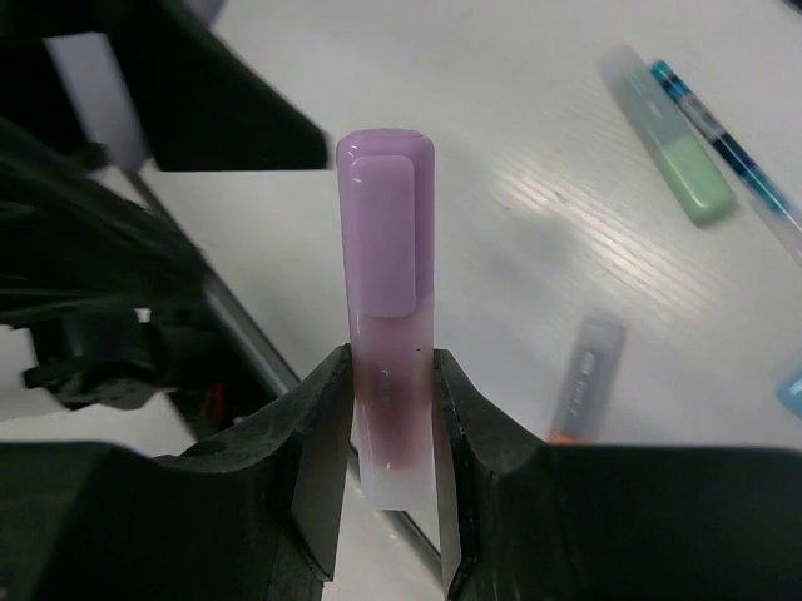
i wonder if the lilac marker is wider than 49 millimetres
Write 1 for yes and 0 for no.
0
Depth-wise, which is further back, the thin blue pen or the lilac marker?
The thin blue pen.
